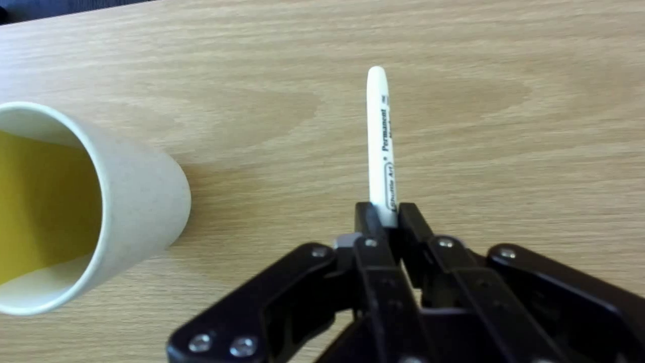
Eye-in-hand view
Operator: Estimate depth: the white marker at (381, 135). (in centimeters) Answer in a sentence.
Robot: The distance from the camera to the white marker at (381, 135) is 17.6cm.
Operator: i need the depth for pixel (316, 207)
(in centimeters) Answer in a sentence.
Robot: The camera is separated from pixel (316, 207) by 24.1cm.
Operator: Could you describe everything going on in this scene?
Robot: A black robotic gripper holds a white permanent marker above a light wood-grain surface. To the left, a white cup with a yellow interior lies within view, its opening facing the left edge. The rest of the surface is mostly bare.
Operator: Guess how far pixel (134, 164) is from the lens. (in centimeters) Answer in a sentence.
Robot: The estimated depth of pixel (134, 164) from the camera is 18.9cm.
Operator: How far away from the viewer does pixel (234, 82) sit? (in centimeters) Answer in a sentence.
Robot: The distance from the camera to pixel (234, 82) is 25.2cm.
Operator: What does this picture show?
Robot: A black gripper is holding a white marker over a wooden surface, with a cup off to the left.
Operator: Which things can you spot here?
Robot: Marker, cup, black gripper, wooden surface.
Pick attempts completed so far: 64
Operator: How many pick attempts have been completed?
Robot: So far, 64 pick attempts have been completed.
